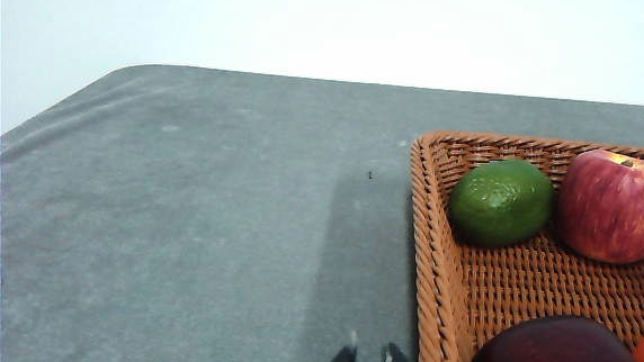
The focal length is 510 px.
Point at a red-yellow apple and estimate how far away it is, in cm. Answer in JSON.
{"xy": [616, 201], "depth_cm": 31.8}
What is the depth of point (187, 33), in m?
0.70
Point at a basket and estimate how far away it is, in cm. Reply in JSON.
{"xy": [476, 291], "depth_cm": 32.0}
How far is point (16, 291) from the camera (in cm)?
30.6
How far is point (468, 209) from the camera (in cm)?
33.5
